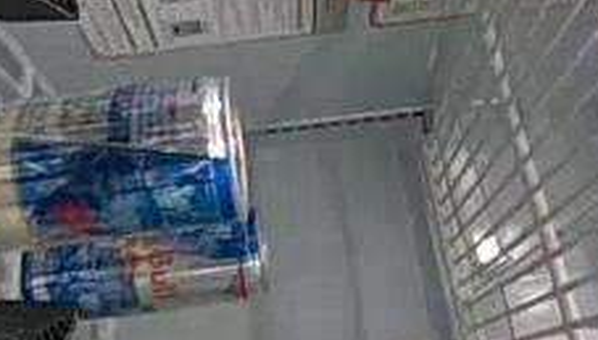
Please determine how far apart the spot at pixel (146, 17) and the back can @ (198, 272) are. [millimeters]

About 154mm.

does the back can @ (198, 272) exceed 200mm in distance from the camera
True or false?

True.

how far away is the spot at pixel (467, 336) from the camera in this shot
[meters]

About 0.435m.

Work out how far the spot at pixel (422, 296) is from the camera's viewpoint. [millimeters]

About 473mm.

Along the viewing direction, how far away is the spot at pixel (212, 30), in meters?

About 0.356m.

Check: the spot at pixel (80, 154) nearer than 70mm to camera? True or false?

False.

